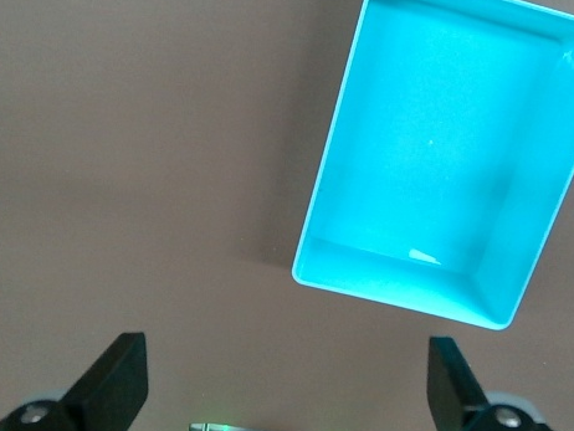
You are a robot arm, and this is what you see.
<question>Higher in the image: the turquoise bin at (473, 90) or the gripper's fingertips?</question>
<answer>The turquoise bin at (473, 90) is higher in the image.</answer>
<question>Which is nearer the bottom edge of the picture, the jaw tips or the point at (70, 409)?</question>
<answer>The point at (70, 409) is closer to the bottom edge than the jaw tips.</answer>
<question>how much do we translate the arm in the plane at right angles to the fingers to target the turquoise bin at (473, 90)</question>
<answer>To center the turquoise bin on the tool axis, the gripper moves 18.3 centimeters to the right and 10.8 centimeters up.</answer>
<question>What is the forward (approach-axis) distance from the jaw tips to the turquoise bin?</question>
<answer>The approach-axis offset between the TCP and the turquoise bin is 38.8 centimeters.</answer>
